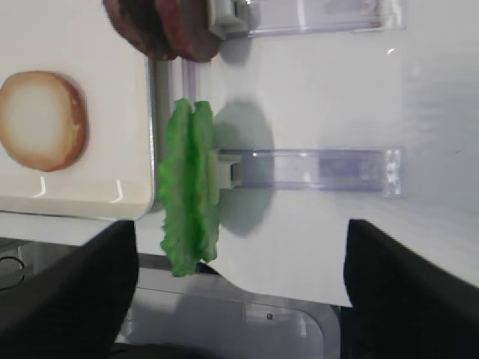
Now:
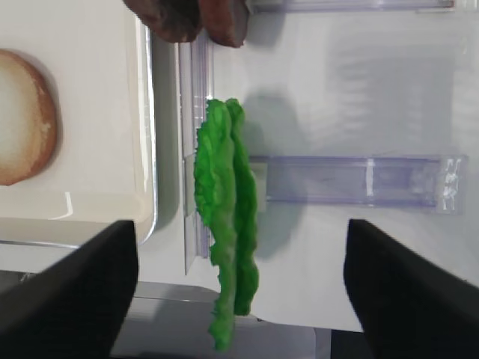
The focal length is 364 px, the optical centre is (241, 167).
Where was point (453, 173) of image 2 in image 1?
[393, 163]
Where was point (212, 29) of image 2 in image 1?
[176, 48]
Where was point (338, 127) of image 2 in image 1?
[297, 125]
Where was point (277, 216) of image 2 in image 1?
[251, 200]
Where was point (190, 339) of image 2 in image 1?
[206, 331]
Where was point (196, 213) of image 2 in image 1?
hidden
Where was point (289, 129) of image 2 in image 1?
[258, 128]
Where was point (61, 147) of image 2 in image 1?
[88, 145]
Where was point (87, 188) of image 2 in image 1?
[106, 177]
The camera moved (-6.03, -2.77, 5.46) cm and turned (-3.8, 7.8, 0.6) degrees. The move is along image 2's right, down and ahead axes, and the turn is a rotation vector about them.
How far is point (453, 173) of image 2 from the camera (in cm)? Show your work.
In image 1: (393, 163)
Lens distortion: small
Without the rotation = (393, 163) rotated by (3.8, -7.8, -0.6) degrees = (338, 138)
Shift in x = 338 - 453 = -115 px
Pixels from centre = 338 - 241 = 97 px
Depth = (focal length * move right - pixels from centre * move ahead) / shift = (364 * (-6.03) - 97 * 5.46) / (-115) = (-2194.92 - 529.62) / (-115) = -2724.54 / (-115) = 23.7 cm
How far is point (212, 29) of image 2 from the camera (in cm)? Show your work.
In image 1: (176, 48)
Lens distortion: small
Without the rotation = (176, 48) rotated by (3.8, -7.8, -0.6) degrees = (119, 17)
Shift in x = 119 - 212 = -93 px
Pixels from centre = 119 - 241 = -122 px
Depth = (focal length * move right - pixels from centre * move ahead) / shift = (364 * (-6.03) - (-122) * 5.46) / (-93) = (-2194.92 - (-666.12)) / (-93) = -1528.8 / (-93) = 16.4 cm
